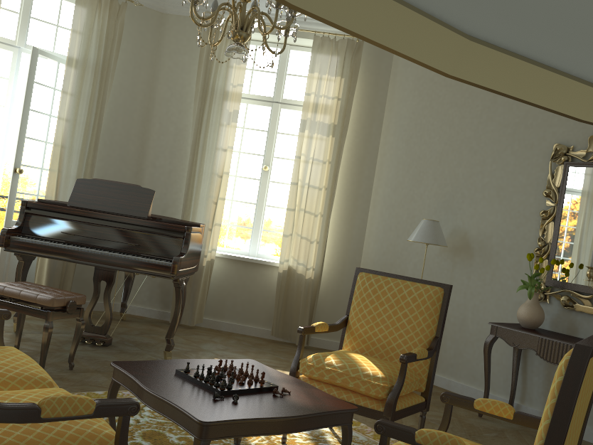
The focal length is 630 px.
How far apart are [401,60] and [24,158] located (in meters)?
4.15

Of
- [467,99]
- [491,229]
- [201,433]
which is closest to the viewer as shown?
[201,433]

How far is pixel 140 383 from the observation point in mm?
2808

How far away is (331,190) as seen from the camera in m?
6.93

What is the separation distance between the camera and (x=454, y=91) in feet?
20.8

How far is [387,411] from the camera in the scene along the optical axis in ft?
11.1

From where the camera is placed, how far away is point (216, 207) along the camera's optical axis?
689cm

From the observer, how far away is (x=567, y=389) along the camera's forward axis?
185 cm

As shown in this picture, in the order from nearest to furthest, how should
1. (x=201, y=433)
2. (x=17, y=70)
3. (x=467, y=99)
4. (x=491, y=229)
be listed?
(x=201, y=433), (x=491, y=229), (x=467, y=99), (x=17, y=70)

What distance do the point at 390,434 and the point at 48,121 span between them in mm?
5774

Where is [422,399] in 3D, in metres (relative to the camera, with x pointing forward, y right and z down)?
(3.78, 0.75, 1.06)

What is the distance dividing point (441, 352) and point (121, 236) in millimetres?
3182

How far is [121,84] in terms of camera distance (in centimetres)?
701

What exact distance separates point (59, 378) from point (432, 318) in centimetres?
256

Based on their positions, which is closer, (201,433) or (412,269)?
(201,433)

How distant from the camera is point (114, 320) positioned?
22.0ft

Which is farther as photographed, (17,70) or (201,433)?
(17,70)

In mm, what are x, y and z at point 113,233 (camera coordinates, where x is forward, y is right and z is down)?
(5248, -1535, 92)

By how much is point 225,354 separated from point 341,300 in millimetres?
1652

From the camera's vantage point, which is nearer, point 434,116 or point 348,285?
point 434,116

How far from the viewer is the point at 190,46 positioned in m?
7.22

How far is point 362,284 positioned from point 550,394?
2.26 metres

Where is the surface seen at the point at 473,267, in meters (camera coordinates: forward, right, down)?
(5.92, 1.65, 0.42)
